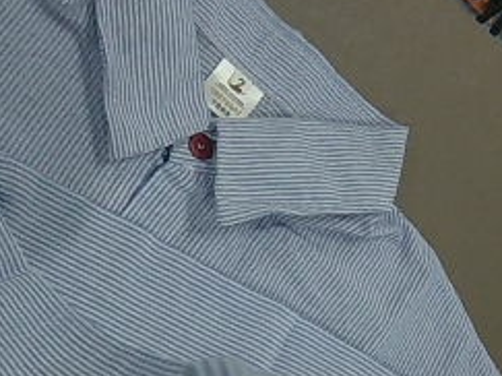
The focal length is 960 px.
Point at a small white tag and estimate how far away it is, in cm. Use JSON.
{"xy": [232, 94], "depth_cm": 44.8}
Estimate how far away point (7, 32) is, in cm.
40.1
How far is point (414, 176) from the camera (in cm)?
49.6
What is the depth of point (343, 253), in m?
0.472
